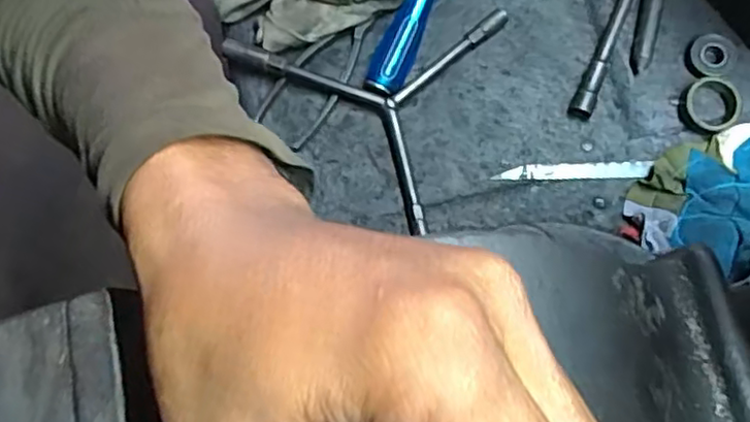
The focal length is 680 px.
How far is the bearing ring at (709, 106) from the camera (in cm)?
50.0
